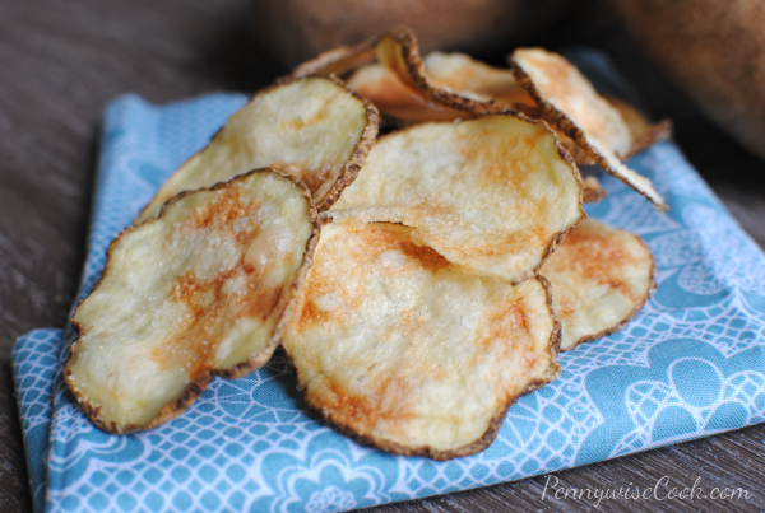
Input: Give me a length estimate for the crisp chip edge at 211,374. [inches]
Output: 2.3 inches.
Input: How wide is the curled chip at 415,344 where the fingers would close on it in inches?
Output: 2.0 inches.
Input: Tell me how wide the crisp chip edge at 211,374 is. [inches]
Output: 1.4 inches.
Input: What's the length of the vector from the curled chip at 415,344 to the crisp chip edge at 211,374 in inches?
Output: 1.6 inches.
